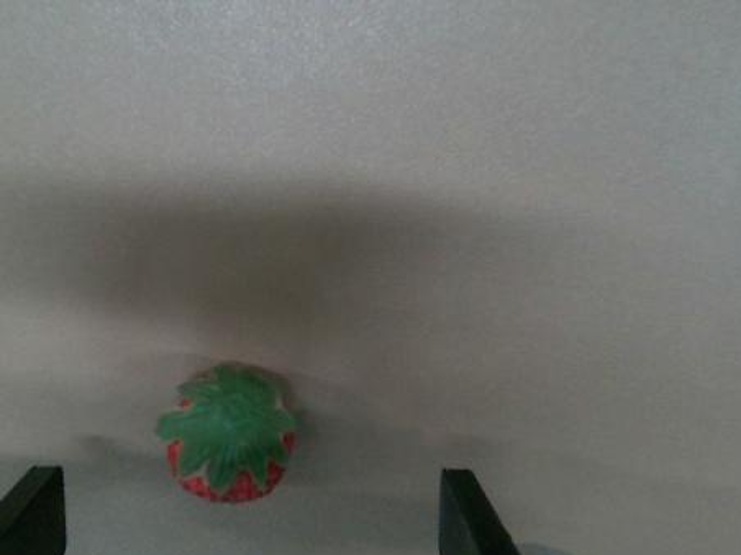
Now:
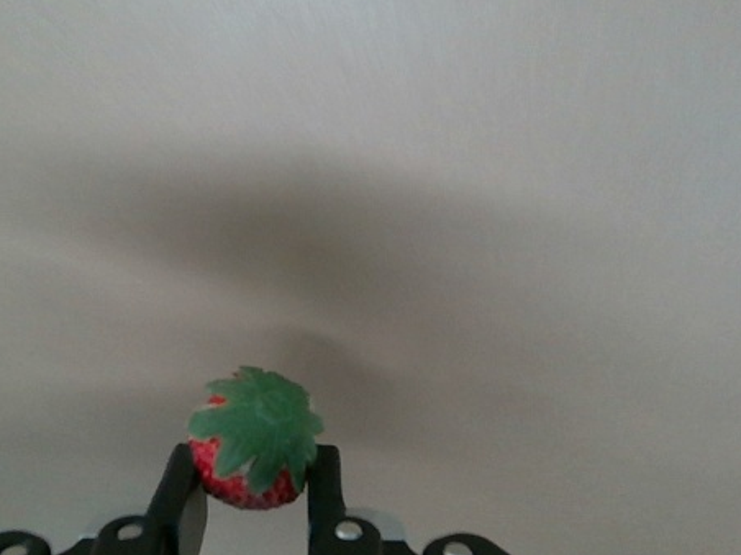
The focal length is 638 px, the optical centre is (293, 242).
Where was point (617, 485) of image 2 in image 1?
[692, 384]
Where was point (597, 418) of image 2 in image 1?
[660, 286]
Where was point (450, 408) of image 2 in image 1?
[451, 288]
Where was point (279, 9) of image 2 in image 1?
out of view
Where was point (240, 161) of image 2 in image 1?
out of view
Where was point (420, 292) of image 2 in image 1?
[394, 111]
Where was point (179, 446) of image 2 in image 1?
on the gripper
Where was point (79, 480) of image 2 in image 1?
out of view
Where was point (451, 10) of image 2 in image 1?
out of view
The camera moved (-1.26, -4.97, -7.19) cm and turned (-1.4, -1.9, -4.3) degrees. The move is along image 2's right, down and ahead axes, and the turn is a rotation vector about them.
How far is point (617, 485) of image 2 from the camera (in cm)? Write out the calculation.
Same point in image 1: (692, 384)
Lens distortion: small
Without the rotation = (692, 384) rotated by (1.4, 1.9, 4.3) degrees = (708, 401)
Shift in x = 708 − 617 = 91 px
Pixels from centre = 708 − 293 = 415 px
Depth = (focal length × move right − pixels from centre × move ahead) / shift = (638 × (-1.26) − 415 × (-7.19)) / 91 = (-803.88 − (-2983.85)) / 91 = 2179.97 / 91 = 24.0 cm
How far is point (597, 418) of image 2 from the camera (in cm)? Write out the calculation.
Same point in image 1: (660, 286)
Lens distortion: small
Without the rotation = (660, 286) rotated by (1.4, 1.9, 4.3) degrees = (684, 300)
Shift in y = 300 − 418 = -118 px
Pixels from centre = 300 − 242 = 58 px
Depth = (focal length × move down − pixels from centre × move ahead) / shift = (638 × (-4.97) − 58 × (-7.19)) / (-118) = (-3170.86 − (-417.02)) / (-118) = -2753.84 / (-118) = 23.3 cm
